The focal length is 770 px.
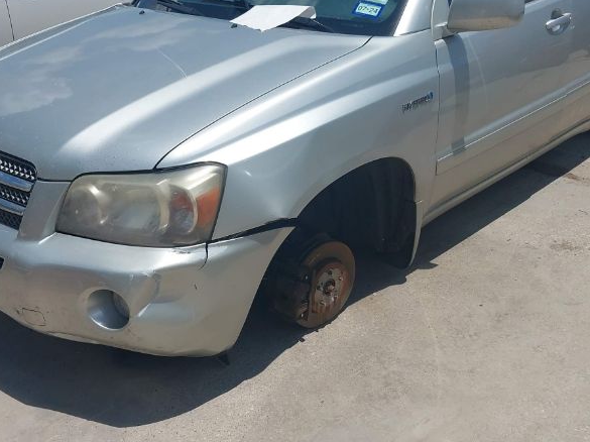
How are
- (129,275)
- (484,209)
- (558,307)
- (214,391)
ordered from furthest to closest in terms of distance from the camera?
(484,209) → (558,307) → (214,391) → (129,275)

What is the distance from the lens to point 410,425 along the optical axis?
2697 mm

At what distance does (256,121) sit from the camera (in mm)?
2542

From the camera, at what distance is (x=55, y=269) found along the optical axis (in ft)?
7.93

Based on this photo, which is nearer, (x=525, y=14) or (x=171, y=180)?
(x=171, y=180)

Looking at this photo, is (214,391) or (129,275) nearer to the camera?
(129,275)

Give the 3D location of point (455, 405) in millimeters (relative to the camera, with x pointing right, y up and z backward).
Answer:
(573, -659, -2797)

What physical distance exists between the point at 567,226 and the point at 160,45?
7.76ft

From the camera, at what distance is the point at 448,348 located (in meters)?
3.12

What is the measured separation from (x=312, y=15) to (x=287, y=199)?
1.01 m

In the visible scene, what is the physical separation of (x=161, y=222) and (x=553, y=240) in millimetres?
2355

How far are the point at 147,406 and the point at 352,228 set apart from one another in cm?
116

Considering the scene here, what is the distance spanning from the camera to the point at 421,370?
9.78 ft

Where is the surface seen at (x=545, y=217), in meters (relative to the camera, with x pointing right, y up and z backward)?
(1.36, 0.02, -4.24)

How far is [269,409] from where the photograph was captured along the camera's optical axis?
277cm

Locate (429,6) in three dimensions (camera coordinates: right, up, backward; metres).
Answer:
(0.54, 0.87, -3.10)

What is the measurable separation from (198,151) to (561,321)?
1.80 metres

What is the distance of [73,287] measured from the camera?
7.94 feet

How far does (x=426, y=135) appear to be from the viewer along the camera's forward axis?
123 inches

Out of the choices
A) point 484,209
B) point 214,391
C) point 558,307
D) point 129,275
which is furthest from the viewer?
point 484,209

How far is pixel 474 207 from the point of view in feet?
14.4

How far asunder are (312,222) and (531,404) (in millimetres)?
1063

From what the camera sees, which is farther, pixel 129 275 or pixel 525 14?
pixel 525 14
